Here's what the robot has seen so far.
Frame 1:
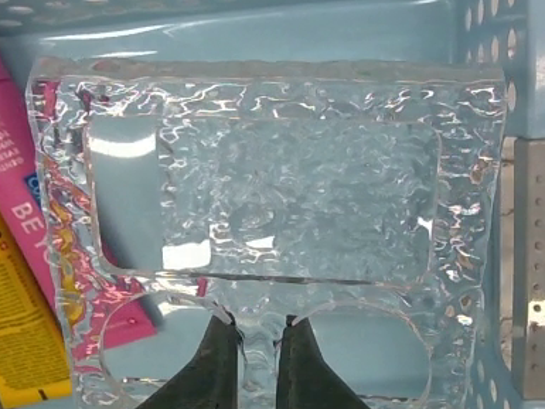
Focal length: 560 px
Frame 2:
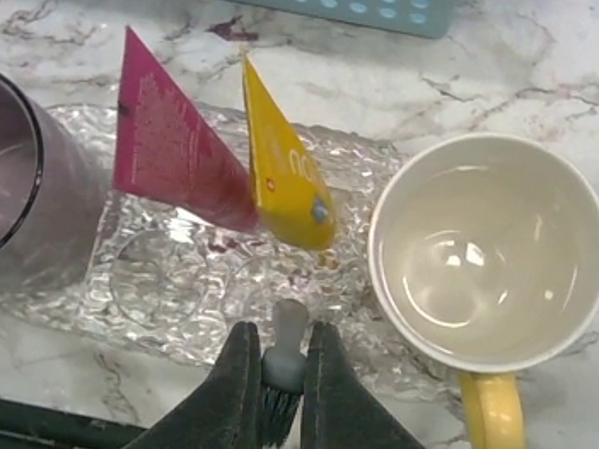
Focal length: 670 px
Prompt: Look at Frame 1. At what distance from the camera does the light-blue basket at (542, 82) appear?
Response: 14.9cm

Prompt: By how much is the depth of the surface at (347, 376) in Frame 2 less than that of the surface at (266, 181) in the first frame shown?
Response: 2.5cm

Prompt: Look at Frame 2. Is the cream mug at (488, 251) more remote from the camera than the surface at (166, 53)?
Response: No

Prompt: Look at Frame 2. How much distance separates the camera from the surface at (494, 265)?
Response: 31.0cm

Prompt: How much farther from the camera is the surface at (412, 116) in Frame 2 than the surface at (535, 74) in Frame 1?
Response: 19.3cm

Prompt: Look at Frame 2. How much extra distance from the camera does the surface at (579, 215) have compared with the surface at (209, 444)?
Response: 14.2cm

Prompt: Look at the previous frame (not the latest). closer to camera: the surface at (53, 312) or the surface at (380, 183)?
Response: The surface at (380, 183)

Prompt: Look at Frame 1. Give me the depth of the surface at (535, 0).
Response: 14.6cm

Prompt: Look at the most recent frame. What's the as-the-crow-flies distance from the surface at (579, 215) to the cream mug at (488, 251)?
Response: 8.8cm

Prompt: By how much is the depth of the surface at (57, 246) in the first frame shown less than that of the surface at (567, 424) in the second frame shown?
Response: 16.5cm

